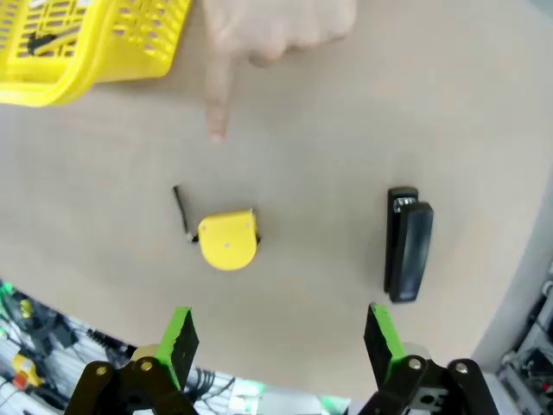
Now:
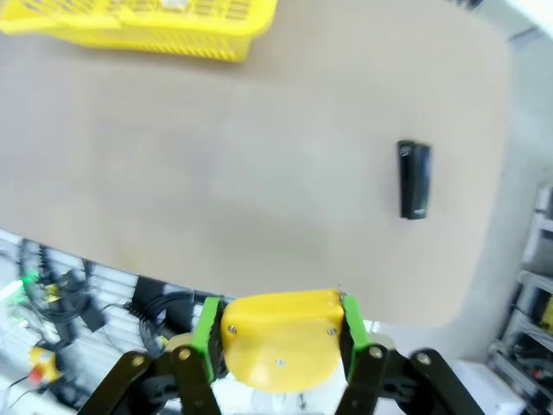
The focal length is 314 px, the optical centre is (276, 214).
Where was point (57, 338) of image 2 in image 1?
[35, 350]
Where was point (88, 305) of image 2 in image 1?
[58, 323]
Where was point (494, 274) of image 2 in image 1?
[516, 284]
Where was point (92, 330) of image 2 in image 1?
[65, 346]
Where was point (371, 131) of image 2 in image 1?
[349, 174]
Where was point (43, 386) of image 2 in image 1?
[28, 388]
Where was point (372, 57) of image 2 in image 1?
[358, 58]
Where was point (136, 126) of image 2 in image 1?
[54, 165]
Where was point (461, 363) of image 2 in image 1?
hidden
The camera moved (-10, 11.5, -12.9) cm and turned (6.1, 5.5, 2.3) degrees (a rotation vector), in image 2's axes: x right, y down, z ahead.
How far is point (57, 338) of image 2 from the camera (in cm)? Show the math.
Same point in image 1: (35, 350)
Lens distortion: too large to triangulate
Estimated depth ≈ 59.6 cm
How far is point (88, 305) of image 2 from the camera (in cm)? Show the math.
Same point in image 1: (58, 323)
Lens distortion: too large to triangulate
Estimated depth ≈ 60.4 cm
